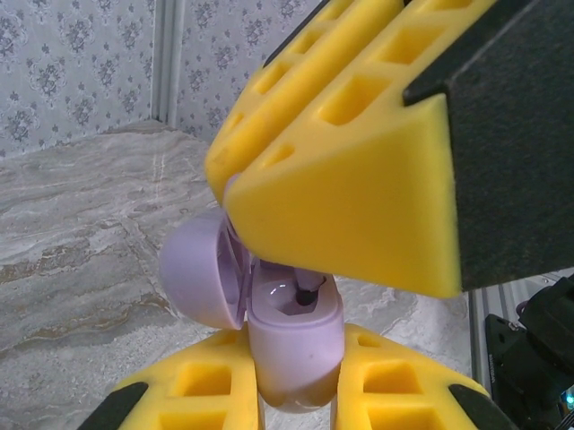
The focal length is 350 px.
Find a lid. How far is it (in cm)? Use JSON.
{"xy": [204, 259], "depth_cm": 6.6}
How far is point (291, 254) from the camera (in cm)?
6.3
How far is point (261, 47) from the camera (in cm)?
68.6
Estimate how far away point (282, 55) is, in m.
0.086
